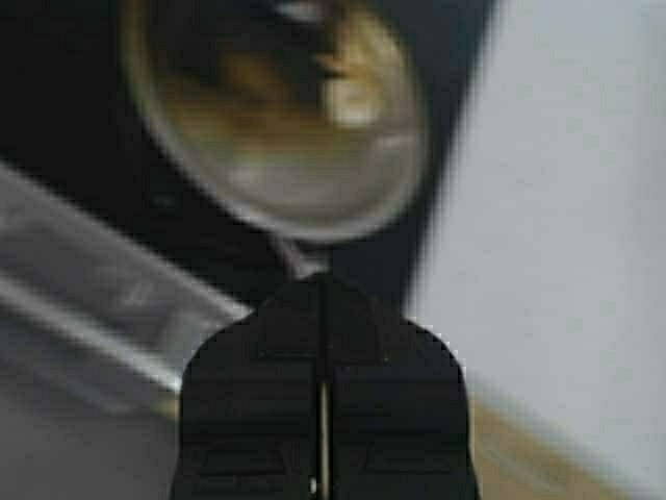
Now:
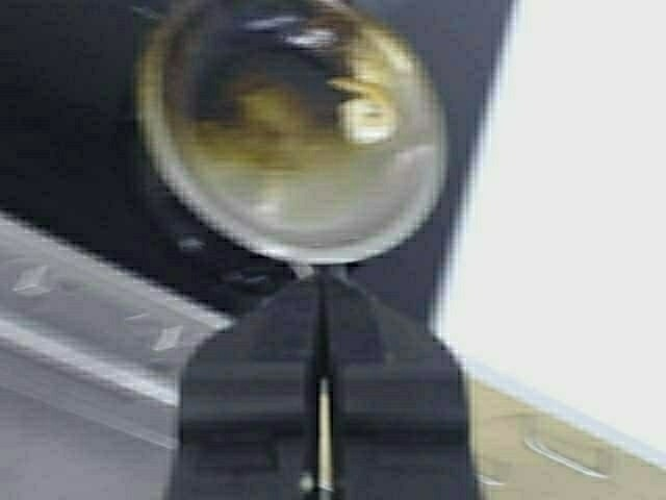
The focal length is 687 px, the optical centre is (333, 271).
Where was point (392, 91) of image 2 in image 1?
[376, 74]
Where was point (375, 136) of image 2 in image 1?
[358, 119]
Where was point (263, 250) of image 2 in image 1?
[245, 218]
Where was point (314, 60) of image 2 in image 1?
[298, 31]
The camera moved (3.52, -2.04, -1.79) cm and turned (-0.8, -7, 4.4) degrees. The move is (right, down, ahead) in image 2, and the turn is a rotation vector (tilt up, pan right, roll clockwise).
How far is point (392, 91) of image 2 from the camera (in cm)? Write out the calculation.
Match in image 1: (376, 74)
Lens distortion: small
With the camera's turn undone = (376, 74) rotated by (0.8, 7, -4.4) degrees = (446, 55)
Shift in x = 446 - 392 = 54 px
Pixels from centre = 446 - 333 = 113 px
Depth = (focal length * move right - pixels from centre * move ahead) / shift = (687 * 3.52 - 113 * (-1.79)) / 54 = (2418.24 - (-202.27)) / 54 = 2620.51 / 54 = 48.5 cm
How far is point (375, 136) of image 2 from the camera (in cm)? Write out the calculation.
Match in image 1: (358, 119)
Lens distortion: small
With the camera's turn undone = (358, 119) rotated by (0.8, 7, -4.4) degrees = (431, 102)
Shift in x = 431 - 375 = 56 px
Pixels from centre = 431 - 333 = 98 px
Depth = (focal length * move right - pixels from centre * move ahead) / shift = (687 * 3.52 - 98 * (-1.79)) / 56 = (2418.24 - (-175.42)) / 56 = 2593.66 / 56 = 46.3 cm
